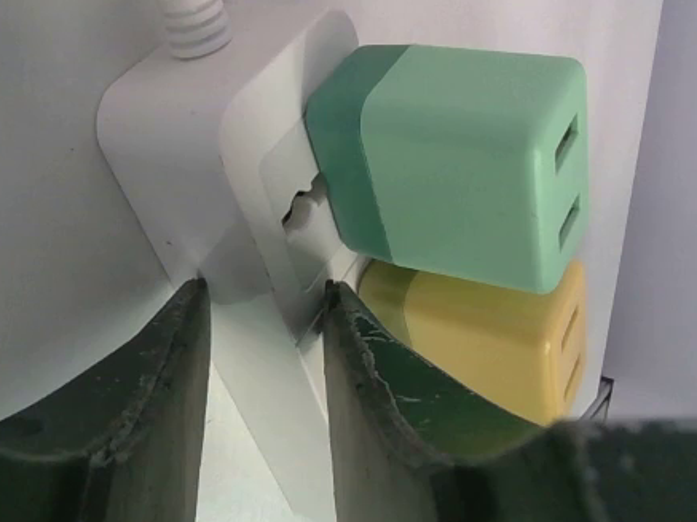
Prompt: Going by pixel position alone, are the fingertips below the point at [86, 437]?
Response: No

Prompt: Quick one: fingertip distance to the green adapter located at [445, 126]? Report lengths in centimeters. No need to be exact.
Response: Around 6 centimeters

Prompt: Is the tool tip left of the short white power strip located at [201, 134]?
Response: No

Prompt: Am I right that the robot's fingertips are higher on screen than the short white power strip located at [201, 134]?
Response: No

